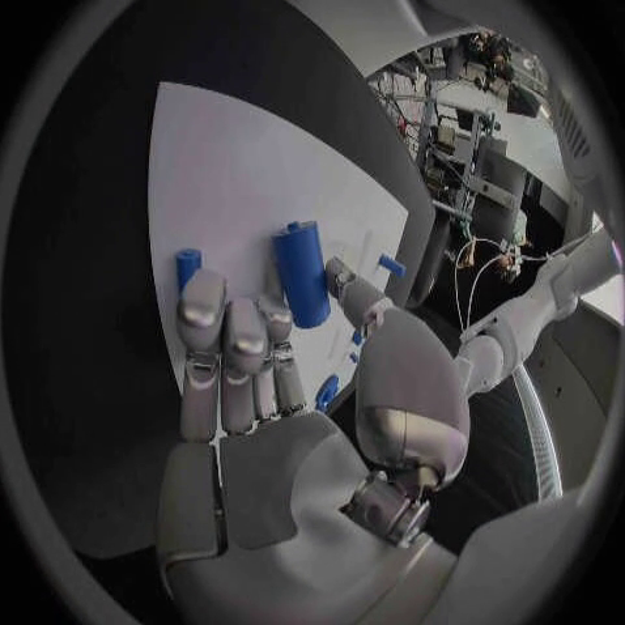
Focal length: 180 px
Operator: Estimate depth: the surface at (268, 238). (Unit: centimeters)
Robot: 11.9 cm.
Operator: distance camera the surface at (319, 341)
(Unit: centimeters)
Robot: 23.6 cm.
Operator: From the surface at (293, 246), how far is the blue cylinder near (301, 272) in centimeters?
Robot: 1.6 cm.
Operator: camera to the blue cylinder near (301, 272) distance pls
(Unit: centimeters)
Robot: 11.8 cm.
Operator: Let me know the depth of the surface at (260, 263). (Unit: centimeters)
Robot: 12.2 cm.
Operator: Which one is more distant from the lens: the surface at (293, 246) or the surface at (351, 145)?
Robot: The surface at (351, 145).
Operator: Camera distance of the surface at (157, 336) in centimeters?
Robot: 8.7 cm.
